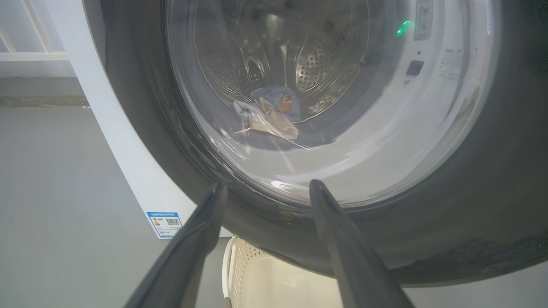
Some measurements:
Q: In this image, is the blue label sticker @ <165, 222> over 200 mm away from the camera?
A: yes
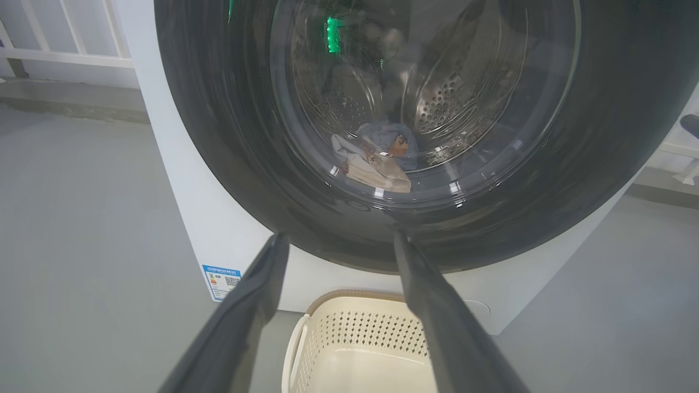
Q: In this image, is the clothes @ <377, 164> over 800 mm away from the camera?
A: no
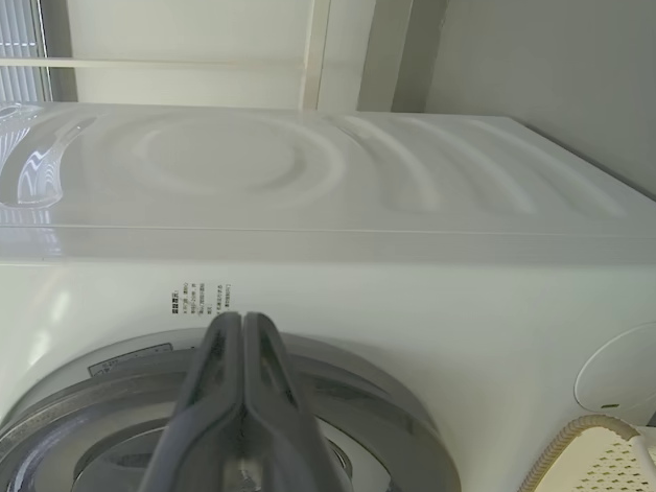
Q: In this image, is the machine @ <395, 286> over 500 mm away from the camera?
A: no
